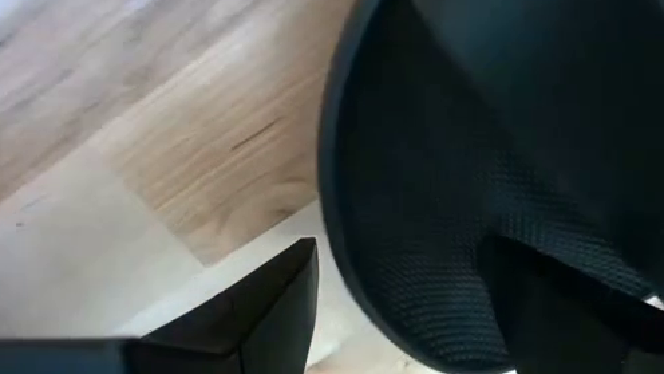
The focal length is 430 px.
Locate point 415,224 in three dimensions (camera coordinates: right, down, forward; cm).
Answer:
(2.1, 0.9, 10.7)

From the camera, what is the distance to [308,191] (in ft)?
0.413

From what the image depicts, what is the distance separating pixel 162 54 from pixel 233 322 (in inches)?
2.94

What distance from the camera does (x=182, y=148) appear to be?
0.394ft

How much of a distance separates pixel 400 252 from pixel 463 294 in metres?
0.021

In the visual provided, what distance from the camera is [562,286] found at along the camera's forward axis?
0.072m

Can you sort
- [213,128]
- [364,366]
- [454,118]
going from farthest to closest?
1. [364,366]
2. [213,128]
3. [454,118]

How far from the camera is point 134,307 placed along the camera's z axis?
0.140 m

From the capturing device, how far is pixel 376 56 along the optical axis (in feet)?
0.307

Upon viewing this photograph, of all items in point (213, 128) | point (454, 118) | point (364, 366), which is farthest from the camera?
point (364, 366)

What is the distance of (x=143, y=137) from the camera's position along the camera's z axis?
119 millimetres

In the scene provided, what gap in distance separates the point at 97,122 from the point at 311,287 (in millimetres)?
72

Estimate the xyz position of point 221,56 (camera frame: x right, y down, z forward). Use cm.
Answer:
(-2.8, -3.3, 11.1)

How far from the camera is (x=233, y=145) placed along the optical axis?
0.394ft

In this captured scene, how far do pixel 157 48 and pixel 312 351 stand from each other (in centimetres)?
10.5

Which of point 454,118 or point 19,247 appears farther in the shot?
point 19,247

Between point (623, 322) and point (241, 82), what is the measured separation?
0.317 feet

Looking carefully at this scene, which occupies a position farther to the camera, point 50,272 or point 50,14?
point 50,272

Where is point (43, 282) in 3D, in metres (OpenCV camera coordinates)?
(-0.085, 0.028, 0.136)

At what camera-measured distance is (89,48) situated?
0.110 meters

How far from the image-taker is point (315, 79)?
0.372ft

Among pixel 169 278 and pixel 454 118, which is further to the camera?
pixel 169 278

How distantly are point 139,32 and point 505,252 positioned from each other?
0.100 metres
